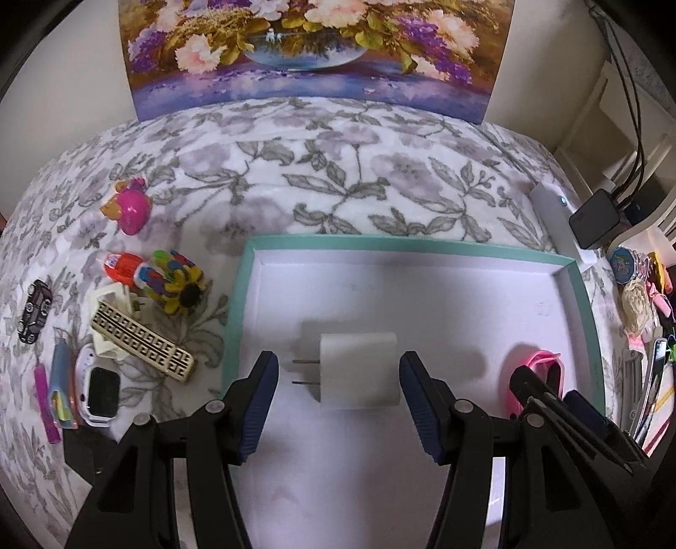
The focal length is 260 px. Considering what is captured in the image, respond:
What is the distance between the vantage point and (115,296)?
0.458ft

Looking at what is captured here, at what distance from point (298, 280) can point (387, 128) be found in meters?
0.213

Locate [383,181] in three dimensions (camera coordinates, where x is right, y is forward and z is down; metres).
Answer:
(0.043, 0.223, -0.101)

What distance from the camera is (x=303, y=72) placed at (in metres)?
0.264

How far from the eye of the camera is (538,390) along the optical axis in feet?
0.349

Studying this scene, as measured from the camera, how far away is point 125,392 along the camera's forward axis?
13.4 cm

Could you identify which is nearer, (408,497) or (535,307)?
(408,497)

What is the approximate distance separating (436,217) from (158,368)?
0.793ft

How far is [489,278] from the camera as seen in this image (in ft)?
0.612

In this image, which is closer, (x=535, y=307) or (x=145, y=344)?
(x=145, y=344)

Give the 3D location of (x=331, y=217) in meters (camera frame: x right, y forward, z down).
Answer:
(-0.004, 0.201, -0.058)

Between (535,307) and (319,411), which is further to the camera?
(535,307)

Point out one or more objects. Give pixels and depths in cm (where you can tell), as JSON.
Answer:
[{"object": "white smartwatch", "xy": [99, 391]}, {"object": "white plug charger", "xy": [359, 372], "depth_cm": 12.2}, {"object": "toy car", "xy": [36, 311]}, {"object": "patterned bar", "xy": [144, 342], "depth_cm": 12.7}, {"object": "sunflower toy", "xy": [182, 291], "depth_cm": 14.3}]

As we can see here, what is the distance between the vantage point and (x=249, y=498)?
0.115m

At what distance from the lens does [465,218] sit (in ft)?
0.702

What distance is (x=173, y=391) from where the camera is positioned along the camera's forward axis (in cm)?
14.0

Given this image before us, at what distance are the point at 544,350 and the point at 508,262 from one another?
79 millimetres

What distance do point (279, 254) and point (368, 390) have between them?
10.4cm
